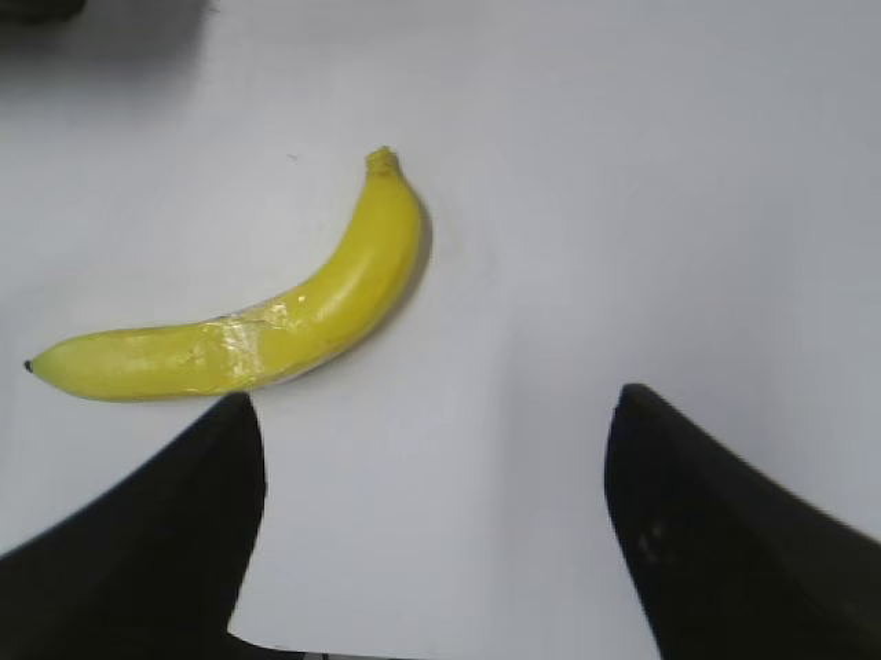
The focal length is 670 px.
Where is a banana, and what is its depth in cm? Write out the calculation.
Pixel: (260, 308)
Endpoints: (112, 401), (425, 211)
Span in the image = sqrt((425 - 112)^2 + (401 - 211)^2) = 366 px
Real span: about 15.6 cm
Distance = focal length * real span / span in the image = 670 * 15.6 / 366 = 28.6 cm
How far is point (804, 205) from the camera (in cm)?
29.4
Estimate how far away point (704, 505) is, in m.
0.086
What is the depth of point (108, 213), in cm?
30.9
